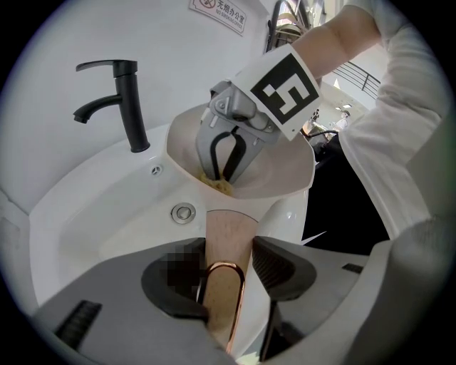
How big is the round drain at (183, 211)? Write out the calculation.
True size ≈ 5.2 cm
Endpoints: (183, 203), (183, 224)
Size in the image = 224 - 203 = 21 px
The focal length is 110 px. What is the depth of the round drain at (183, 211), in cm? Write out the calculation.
Depth = focal length * true size / size in the image = 110 * 5.2 / 21 = 27.2 cm
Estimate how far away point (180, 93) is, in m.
0.258
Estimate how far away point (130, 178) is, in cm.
16.6
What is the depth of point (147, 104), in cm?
20.7
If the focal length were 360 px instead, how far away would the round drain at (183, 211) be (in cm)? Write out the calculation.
Depth = focal length * true size / size in the image = 360 * 5.2 / 21 = 89.1 cm
